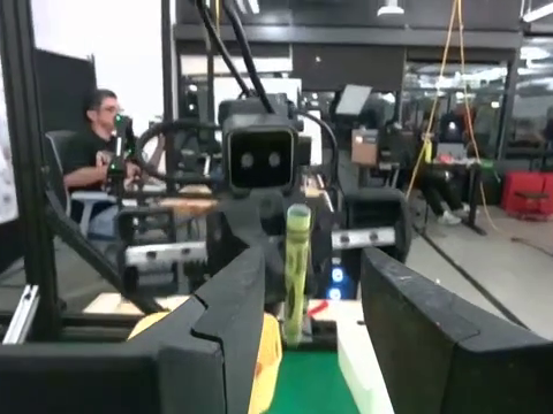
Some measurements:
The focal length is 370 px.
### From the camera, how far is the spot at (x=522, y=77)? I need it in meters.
~4.47 m

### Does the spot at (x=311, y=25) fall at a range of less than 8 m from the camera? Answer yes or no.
Yes

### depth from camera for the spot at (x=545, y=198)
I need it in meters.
~4.47 m

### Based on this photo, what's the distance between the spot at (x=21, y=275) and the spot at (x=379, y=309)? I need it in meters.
~3.30 m

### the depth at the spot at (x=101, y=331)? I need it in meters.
~0.64 m

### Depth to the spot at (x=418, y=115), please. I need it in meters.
~4.61 m

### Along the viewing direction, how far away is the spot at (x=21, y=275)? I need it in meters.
~2.75 m

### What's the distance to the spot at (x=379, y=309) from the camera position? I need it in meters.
~0.09 m

